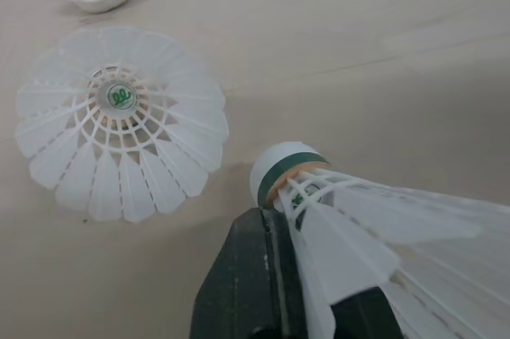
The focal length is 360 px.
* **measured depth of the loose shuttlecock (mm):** 136
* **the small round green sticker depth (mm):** 136
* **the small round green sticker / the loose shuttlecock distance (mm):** 10
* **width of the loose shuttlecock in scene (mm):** 70
